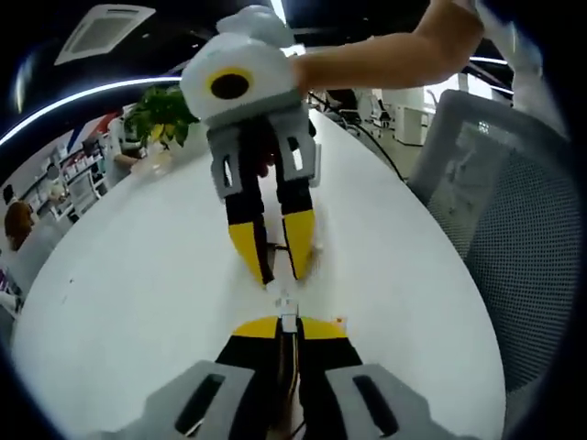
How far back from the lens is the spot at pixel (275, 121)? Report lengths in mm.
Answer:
135 millimetres.
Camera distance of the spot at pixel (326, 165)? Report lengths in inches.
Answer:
13.4 inches.
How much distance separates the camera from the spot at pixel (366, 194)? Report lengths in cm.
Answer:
24.5 centimetres.
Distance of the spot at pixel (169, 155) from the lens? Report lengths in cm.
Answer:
55.5 centimetres.
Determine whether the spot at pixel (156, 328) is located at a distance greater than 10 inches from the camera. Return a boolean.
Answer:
False
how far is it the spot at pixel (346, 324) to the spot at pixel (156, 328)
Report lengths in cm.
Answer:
15.9 centimetres.
